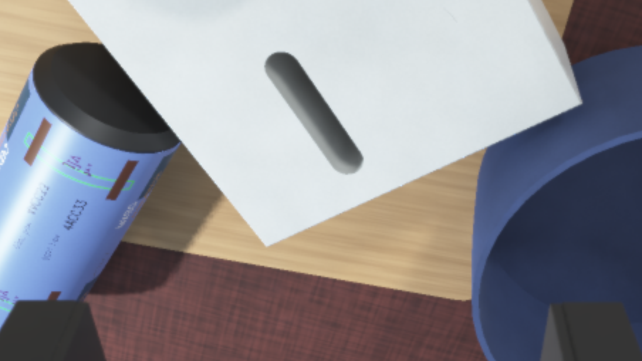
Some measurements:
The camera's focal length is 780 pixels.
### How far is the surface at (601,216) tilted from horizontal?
0 deg

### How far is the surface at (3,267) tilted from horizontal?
6 deg

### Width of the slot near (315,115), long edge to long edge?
0.011 m

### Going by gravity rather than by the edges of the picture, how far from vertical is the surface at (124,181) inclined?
49 deg

